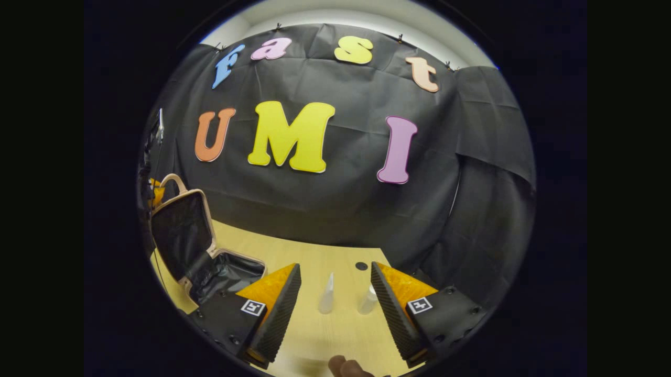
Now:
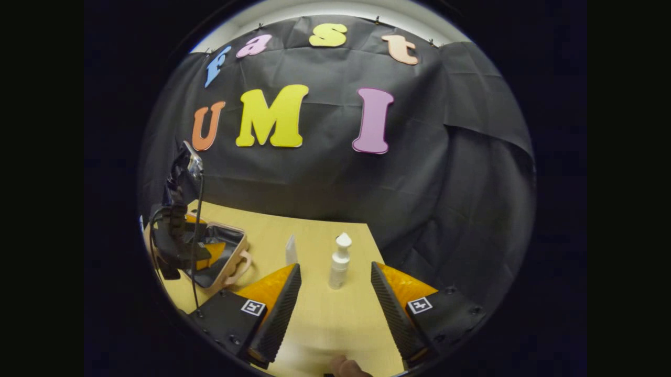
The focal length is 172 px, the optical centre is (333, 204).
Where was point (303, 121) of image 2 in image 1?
[327, 145]
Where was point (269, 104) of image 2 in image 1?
[290, 122]
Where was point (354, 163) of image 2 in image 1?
[376, 193]
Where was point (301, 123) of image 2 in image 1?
[325, 148]
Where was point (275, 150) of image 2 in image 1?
[294, 173]
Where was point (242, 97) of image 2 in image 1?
[257, 108]
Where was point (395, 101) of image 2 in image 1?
[418, 132]
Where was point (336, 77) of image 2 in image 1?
[362, 100]
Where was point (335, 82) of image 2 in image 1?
[361, 106]
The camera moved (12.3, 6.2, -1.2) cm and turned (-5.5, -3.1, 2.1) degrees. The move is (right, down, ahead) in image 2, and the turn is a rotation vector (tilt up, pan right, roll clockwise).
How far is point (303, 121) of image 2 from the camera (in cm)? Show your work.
In image 1: (327, 145)
Lens distortion: too large to triangulate
Depth by eye ≈ 64.1 cm
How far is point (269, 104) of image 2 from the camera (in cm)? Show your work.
In image 1: (290, 122)
Lens distortion: too large to triangulate
Depth by eye ≈ 61.0 cm
